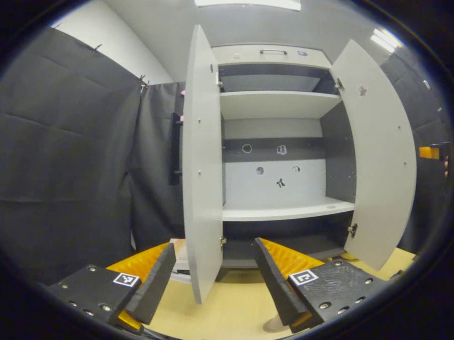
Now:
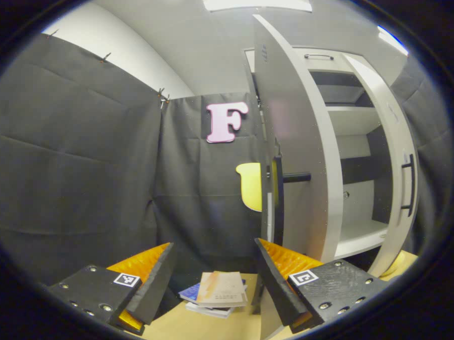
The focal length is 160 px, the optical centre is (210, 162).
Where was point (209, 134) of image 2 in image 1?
[181, 115]
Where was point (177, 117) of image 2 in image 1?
[154, 100]
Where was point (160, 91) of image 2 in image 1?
[141, 77]
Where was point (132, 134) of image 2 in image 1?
[113, 114]
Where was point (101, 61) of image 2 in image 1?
[93, 51]
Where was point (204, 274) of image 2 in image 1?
[171, 238]
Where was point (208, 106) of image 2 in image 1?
[182, 91]
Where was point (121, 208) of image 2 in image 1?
[101, 177]
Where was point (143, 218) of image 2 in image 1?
[120, 188]
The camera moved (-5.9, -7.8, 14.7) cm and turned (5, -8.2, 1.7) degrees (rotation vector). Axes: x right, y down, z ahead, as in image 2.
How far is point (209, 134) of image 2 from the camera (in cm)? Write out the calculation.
Same point in image 1: (181, 115)
Lens distortion: too large to triangulate
Estimated depth ≈ 105.2 cm
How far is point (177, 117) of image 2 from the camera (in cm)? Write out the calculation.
Same point in image 1: (154, 100)
Lens distortion: too large to triangulate
Estimated depth ≈ 114.6 cm
